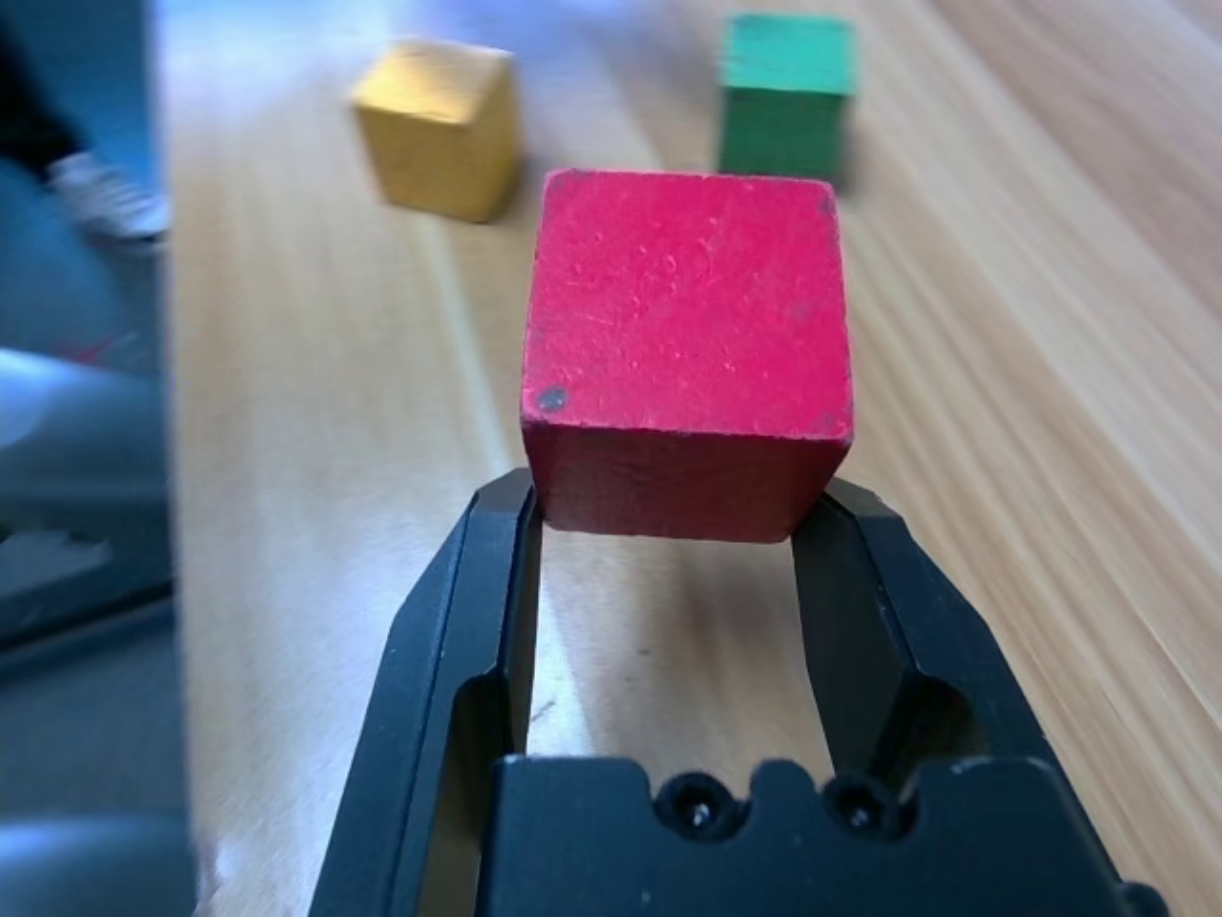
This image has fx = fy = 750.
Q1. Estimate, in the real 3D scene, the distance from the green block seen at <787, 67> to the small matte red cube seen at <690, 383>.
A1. Straight line: 7.1 in.

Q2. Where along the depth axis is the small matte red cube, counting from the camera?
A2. I'd estimate 3.6 in.

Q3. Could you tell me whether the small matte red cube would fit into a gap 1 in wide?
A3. Nope.

